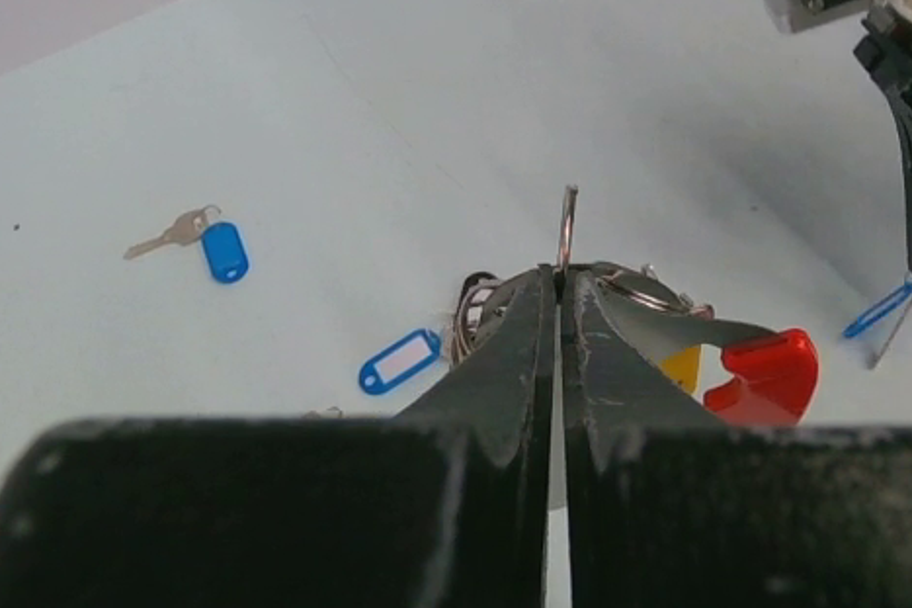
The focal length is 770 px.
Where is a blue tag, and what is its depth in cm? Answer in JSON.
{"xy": [223, 249], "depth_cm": 46.6}
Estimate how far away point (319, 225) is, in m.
0.476
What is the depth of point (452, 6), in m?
0.596
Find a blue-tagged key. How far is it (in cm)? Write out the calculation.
Position in the image: (418, 348)
Endpoints: (361, 386), (440, 336)
Size in pixels = √((440 − 361)² + (386 − 336)²) = 93 px
Real size ≈ 4.9 cm
Depth = focal length × real size / size in pixels = 770 × 4.9 / 93 = 40.6 cm
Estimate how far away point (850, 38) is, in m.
0.548
